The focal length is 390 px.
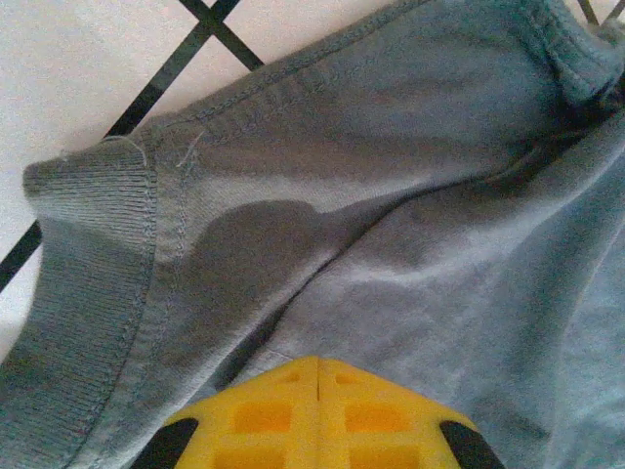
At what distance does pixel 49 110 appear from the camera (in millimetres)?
84

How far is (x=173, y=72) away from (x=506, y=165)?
10.9 cm

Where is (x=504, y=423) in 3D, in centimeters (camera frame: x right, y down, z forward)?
(8.3, 8.0, 16.3)

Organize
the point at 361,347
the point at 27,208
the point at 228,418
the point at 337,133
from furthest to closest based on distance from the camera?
the point at 361,347
the point at 337,133
the point at 27,208
the point at 228,418

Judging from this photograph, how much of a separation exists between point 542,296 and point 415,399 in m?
0.119

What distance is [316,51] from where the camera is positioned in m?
0.103

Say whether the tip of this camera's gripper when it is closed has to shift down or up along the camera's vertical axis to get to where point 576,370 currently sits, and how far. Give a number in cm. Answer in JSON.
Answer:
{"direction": "down", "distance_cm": 3.0}

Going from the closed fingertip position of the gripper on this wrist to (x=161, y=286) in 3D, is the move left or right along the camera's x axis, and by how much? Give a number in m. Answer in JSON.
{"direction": "left", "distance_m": 0.040}

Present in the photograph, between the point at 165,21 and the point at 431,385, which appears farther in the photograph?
the point at 431,385

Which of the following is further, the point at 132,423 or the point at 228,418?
the point at 132,423

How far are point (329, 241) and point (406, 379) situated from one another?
6.5 cm

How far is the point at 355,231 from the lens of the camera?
0.120 metres

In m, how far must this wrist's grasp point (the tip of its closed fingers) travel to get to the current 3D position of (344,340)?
0.036

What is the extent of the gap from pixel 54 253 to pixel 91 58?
1.80 inches

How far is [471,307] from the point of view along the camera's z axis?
0.483 ft

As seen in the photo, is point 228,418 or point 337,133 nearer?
point 228,418

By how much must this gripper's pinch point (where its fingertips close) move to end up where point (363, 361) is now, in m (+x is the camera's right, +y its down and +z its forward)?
(0.017, 0.009, 0.039)

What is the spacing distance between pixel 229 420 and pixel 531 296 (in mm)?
141

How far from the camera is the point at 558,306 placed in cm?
16.1

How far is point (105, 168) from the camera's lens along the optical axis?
86mm

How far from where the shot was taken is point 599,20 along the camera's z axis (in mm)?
139

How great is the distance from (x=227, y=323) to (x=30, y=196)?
0.185 ft

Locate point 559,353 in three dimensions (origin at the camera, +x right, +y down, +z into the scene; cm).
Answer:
(10.8, 5.1, 16.6)

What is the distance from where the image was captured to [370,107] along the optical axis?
113 millimetres

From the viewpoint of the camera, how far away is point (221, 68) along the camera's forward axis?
9.6 centimetres

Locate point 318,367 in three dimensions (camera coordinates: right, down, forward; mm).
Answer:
(2, 28, 84)

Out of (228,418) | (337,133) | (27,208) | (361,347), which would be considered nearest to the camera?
(228,418)
